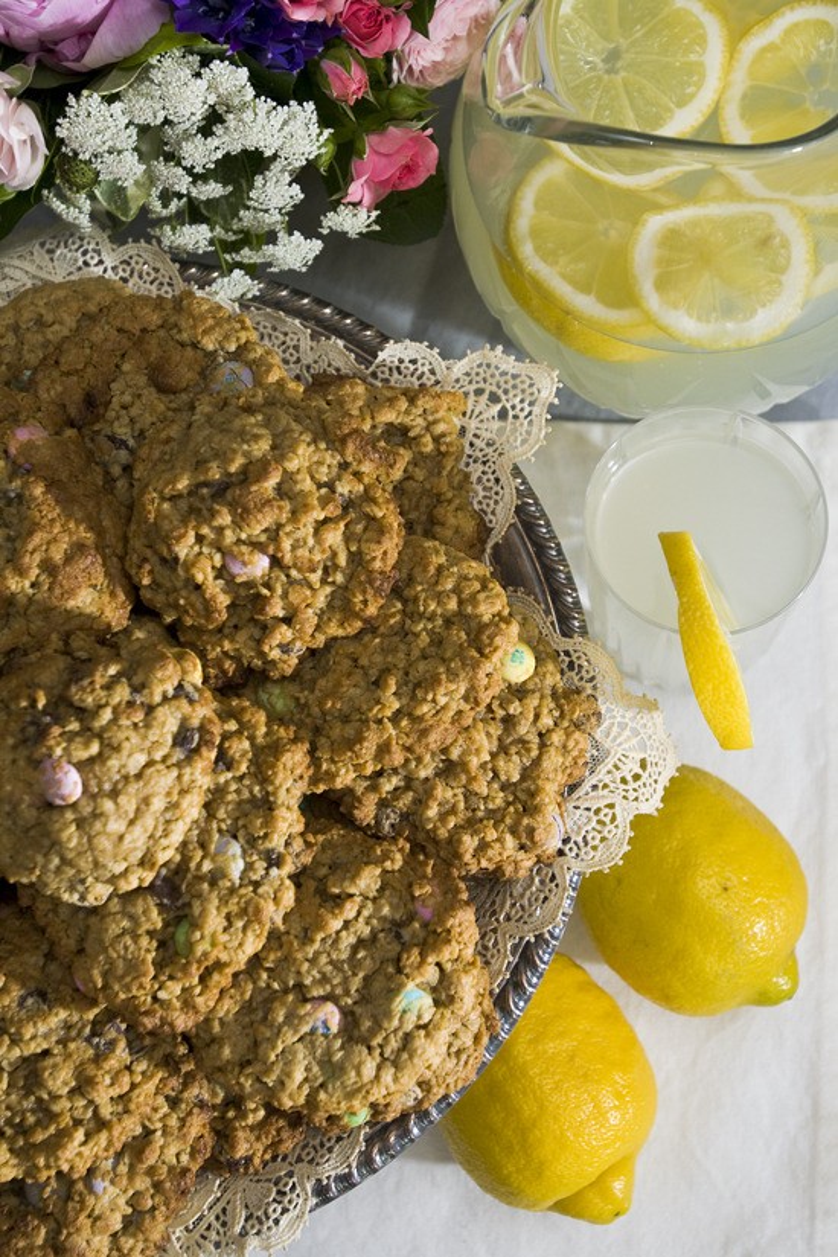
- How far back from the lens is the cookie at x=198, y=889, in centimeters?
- about 50.9 cm
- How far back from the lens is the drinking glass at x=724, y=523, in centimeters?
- about 64.4 cm
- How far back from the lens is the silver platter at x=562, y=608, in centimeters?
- about 57.6 cm
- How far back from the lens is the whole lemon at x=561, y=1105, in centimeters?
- about 60.4 cm
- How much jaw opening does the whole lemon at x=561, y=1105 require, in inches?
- about 3.0 in
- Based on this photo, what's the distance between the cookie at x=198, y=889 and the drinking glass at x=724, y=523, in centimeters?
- about 23.3 cm
